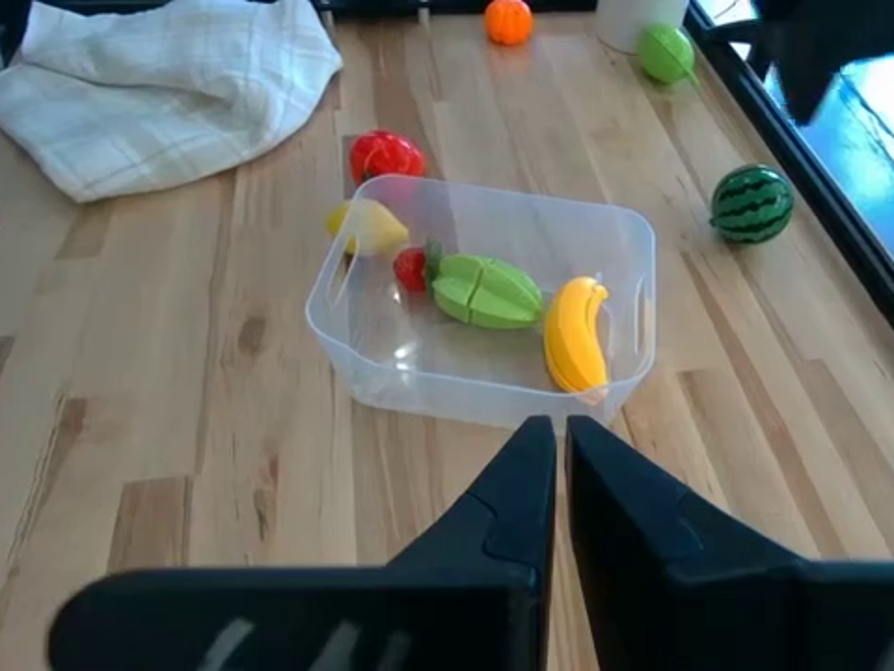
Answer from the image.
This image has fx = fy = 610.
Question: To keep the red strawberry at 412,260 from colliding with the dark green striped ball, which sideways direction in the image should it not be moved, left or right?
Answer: right

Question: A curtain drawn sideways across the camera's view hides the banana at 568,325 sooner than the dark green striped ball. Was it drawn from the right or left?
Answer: left

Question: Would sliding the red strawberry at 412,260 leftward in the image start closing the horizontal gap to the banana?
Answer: no

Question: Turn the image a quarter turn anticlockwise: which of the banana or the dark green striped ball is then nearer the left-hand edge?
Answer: the dark green striped ball

